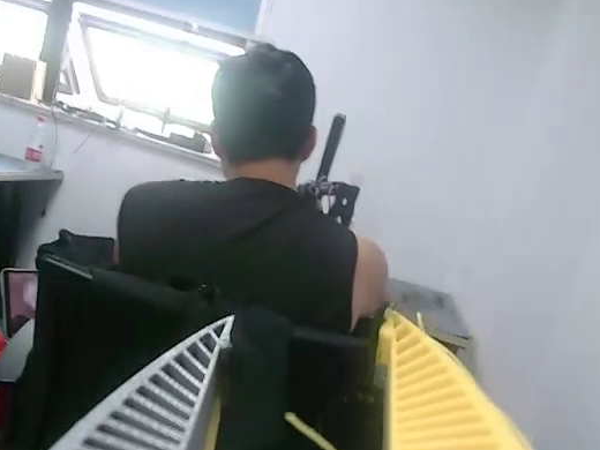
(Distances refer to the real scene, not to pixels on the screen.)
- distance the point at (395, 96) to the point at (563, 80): 64.7 centimeters
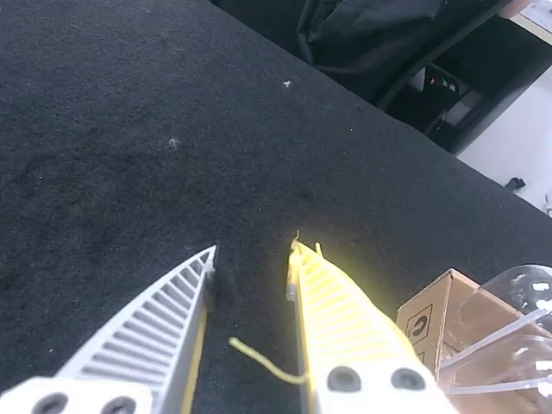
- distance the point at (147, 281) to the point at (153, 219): 4.9 centimeters
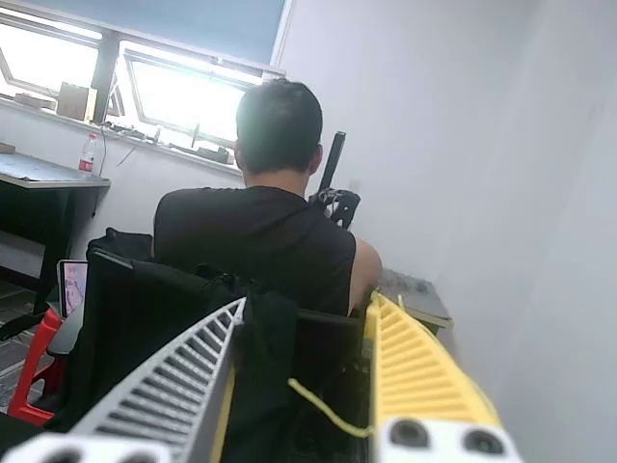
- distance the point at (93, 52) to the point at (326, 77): 141.1 centimeters
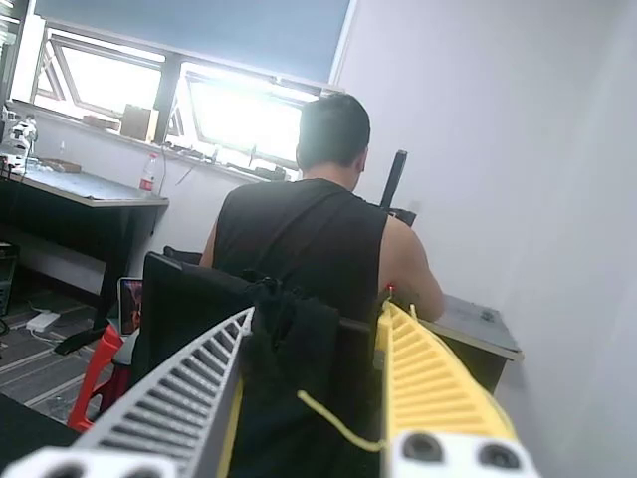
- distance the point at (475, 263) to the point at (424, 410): 223.0 centimeters
